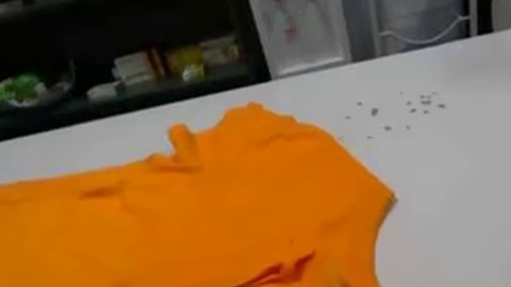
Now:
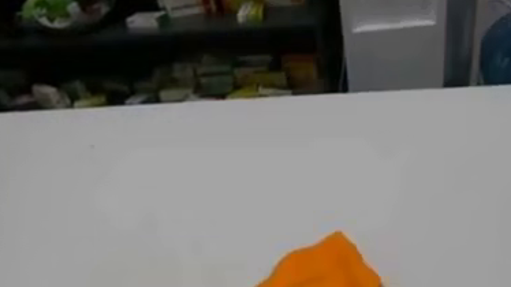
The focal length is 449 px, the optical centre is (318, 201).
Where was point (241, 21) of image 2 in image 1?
[186, 79]
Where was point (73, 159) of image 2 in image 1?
[69, 146]
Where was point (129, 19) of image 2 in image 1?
[89, 92]
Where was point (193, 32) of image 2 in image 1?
[146, 93]
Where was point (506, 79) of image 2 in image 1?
hidden
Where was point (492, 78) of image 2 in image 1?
hidden
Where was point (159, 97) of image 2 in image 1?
hidden
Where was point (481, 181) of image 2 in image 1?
[302, 109]
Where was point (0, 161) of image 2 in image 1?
[21, 156]
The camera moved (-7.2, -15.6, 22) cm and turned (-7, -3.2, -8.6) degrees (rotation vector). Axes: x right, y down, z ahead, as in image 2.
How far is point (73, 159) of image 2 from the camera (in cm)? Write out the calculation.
Match in image 1: (69, 146)
Lens distortion: small
Corrected for the turn = (69, 146) rotated by (7, 3.2, 8.6) degrees = (109, 57)
Disparity in y = 57 - 159 = -102 px
Pixels from centre = 57 - 201 = -144 px
Depth = (focal length * move down - pixels from centre * move ahead) / disparity = (449 * (-15.6) - (-144) * 22) / (-102) = (-7004.4 - (-3168)) / (-102) = -3836.4 / (-102) = 37.6 cm
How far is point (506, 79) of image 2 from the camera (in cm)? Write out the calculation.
Match in image 1: hidden, so can't triangulate
Estimated depth ~ 138.8 cm
